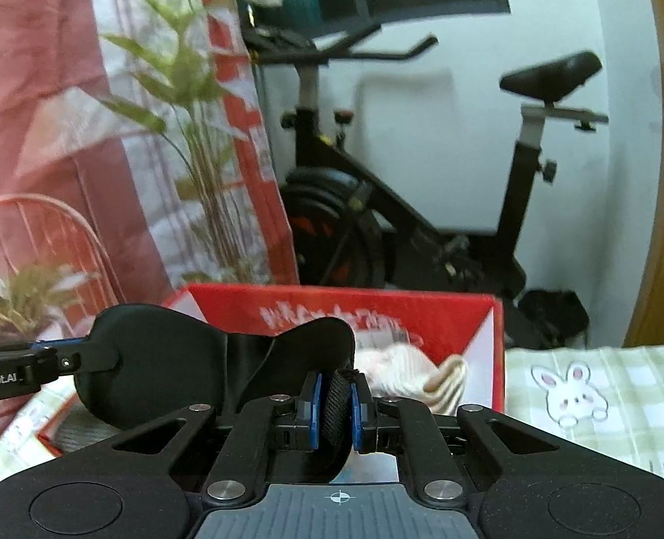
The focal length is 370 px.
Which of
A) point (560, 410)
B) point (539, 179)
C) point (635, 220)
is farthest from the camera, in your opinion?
point (539, 179)

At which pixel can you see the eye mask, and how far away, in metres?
[171,370], 0.208 metres

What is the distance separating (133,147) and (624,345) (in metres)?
1.006

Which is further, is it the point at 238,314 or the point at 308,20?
the point at 308,20

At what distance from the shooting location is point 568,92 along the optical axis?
1.807ft

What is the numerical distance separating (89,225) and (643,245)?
102.5cm

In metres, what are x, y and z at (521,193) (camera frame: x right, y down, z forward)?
(0.430, -0.180, 0.750)

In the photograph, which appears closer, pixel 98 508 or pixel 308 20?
pixel 98 508

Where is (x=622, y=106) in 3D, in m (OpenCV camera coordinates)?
(0.699, -0.415, 0.619)

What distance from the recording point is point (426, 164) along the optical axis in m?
1.127

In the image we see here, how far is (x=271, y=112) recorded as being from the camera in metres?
1.134

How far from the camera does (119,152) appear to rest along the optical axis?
1.951ft

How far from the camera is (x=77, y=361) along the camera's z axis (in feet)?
0.566

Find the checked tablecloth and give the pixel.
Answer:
(649, 394)

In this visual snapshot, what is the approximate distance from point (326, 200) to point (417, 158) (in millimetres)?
354

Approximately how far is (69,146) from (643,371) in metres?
0.901

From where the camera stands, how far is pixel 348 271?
112.5 centimetres

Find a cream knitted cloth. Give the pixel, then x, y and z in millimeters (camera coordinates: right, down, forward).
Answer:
(402,370), at (46, 66, 232)

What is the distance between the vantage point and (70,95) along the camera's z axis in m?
0.480

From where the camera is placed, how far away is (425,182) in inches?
45.55
